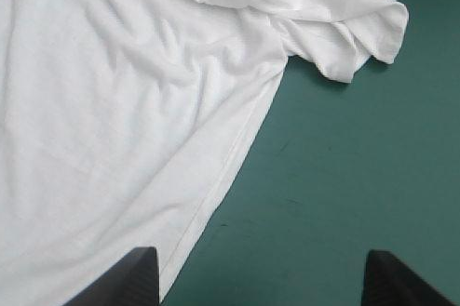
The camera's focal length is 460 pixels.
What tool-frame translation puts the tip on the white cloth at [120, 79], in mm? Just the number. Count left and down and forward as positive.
(+111, -4, +262)
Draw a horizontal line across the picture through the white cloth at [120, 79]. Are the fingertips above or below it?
below
